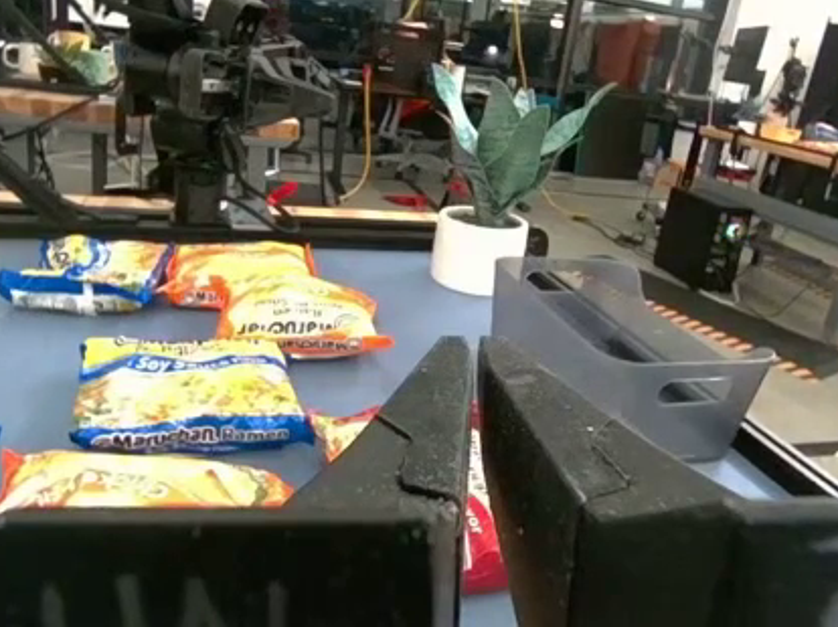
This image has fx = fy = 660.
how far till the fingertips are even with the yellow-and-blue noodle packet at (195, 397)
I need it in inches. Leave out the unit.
9.1
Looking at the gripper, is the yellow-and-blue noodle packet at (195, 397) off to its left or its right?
left
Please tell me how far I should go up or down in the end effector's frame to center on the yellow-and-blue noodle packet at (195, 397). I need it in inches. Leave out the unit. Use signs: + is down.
6.0
